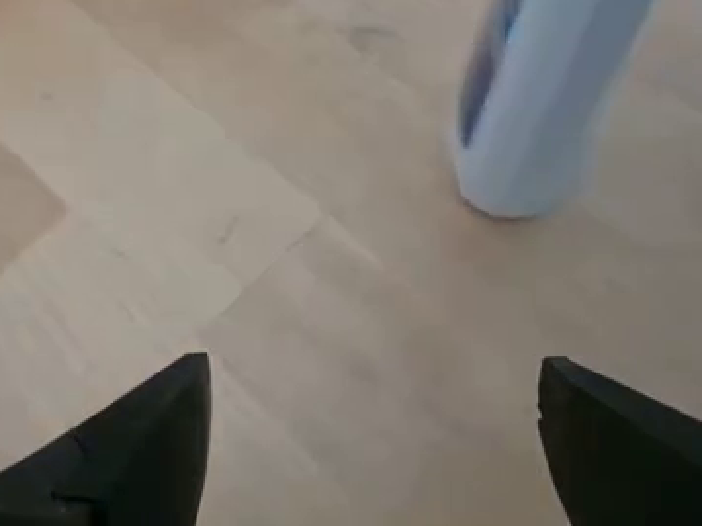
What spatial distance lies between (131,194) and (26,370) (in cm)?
5.5

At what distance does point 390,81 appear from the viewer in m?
0.191

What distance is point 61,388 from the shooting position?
0.154 metres

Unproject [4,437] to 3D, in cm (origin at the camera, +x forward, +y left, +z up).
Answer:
(14.9, 8.4, -4.2)

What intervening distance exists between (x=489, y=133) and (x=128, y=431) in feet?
0.345

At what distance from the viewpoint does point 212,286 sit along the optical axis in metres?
0.165

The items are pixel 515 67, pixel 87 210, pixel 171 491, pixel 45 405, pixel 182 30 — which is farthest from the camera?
pixel 182 30

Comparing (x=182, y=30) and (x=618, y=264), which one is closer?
(x=618, y=264)

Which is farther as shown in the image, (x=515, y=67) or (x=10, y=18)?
(x=10, y=18)

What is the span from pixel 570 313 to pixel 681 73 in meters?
0.086

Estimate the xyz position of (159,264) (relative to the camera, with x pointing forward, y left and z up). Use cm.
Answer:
(16.8, 5.1, -0.1)

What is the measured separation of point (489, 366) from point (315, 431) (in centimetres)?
4.5

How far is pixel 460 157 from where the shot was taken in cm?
16.6

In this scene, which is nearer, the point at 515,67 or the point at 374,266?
the point at 515,67

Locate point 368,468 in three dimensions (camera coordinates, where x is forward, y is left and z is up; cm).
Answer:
(14.6, -0.4, -4.7)

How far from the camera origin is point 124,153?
18.2cm

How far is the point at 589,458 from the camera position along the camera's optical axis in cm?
9.0

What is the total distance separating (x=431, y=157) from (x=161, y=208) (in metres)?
0.077

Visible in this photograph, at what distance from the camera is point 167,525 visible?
0.079 meters

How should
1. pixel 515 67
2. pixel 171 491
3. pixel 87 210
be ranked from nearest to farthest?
pixel 171 491 → pixel 515 67 → pixel 87 210

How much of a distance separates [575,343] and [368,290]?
0.172 feet

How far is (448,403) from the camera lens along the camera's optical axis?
5.97 inches

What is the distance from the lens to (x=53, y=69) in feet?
0.642
